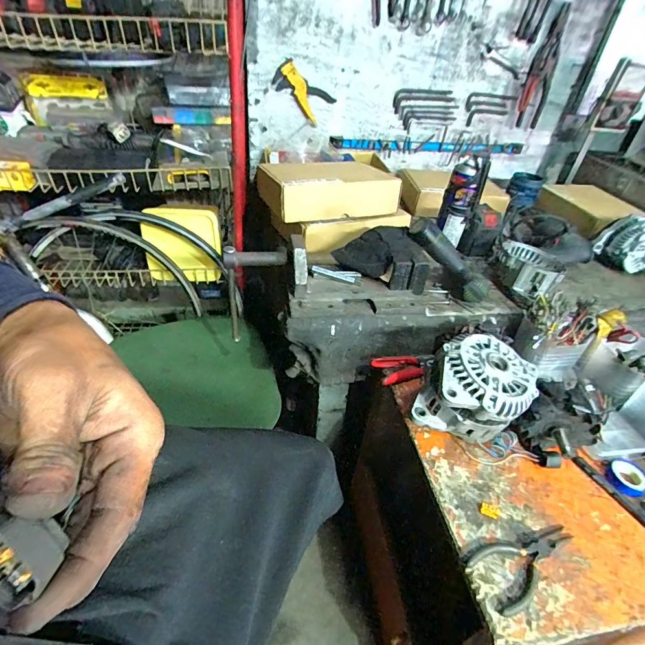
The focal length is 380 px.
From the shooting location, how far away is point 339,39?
1030 mm

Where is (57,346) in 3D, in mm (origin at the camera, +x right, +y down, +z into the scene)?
(-136, 12, 196)

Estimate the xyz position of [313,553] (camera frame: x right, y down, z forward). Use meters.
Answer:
(-0.021, 0.552, 0.913)

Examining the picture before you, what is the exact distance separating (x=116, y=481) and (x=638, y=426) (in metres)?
0.765

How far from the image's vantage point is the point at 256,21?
0.977 metres

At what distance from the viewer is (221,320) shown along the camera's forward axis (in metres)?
1.013

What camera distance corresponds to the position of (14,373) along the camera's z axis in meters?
0.178

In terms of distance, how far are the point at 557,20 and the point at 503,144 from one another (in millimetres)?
343

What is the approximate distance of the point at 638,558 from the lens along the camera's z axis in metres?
0.484

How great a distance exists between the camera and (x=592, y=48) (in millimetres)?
1197

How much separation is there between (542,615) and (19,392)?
54.3 centimetres

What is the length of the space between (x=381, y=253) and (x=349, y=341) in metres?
0.175

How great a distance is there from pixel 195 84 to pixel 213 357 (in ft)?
2.389

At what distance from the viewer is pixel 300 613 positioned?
2.689 feet

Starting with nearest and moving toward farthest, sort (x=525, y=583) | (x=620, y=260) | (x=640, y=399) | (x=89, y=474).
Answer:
1. (x=89, y=474)
2. (x=525, y=583)
3. (x=640, y=399)
4. (x=620, y=260)

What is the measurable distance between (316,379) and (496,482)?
0.364 meters

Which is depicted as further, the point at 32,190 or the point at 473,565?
the point at 32,190

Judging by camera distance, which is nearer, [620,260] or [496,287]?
[496,287]

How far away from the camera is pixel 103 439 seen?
190 millimetres

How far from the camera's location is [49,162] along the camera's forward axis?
0.875m

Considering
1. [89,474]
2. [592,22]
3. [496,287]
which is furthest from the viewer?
[592,22]

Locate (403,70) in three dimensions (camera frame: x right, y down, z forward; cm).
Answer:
(23.5, -73.4, 111.4)

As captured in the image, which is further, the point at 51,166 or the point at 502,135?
the point at 502,135
